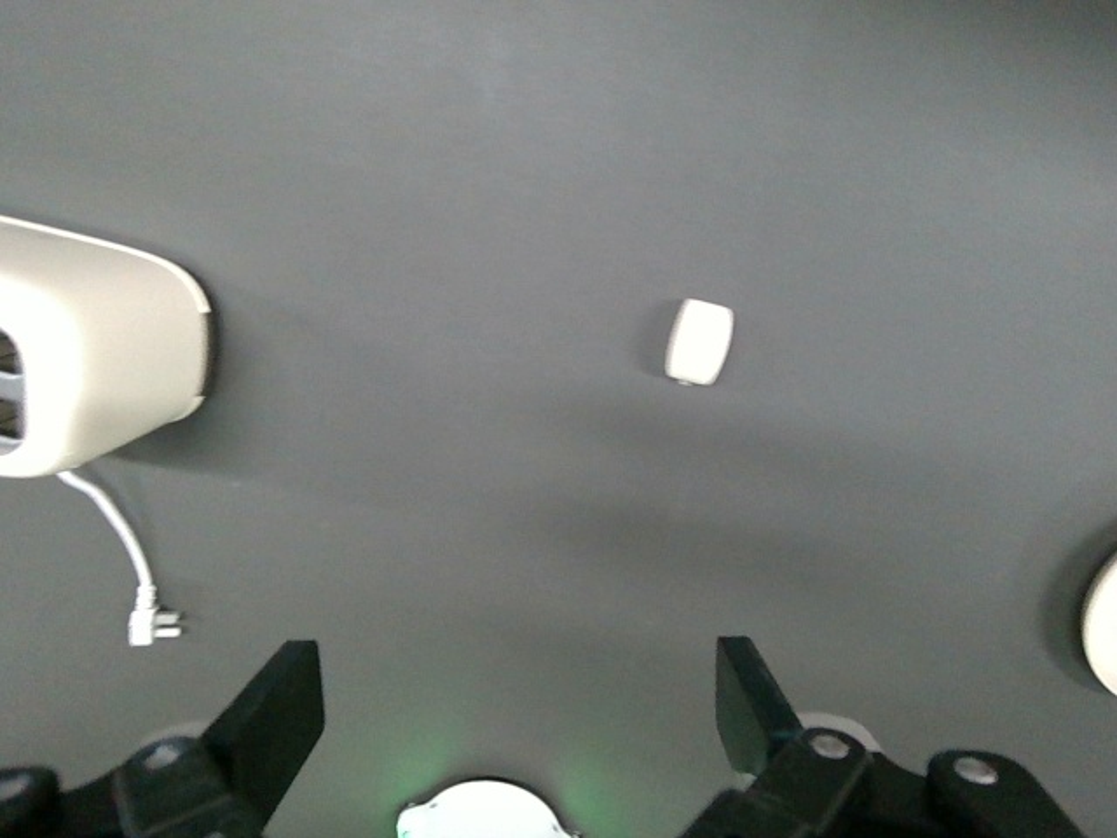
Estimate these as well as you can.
Query: If a person looks straight into the lens, is the bun on their right side relative to the loose power plug?
Result: No
Query: Suppose a coordinate system puts the bun at a lower x than the loose power plug. Toward which image side, right or left, does x increase?
Result: Left
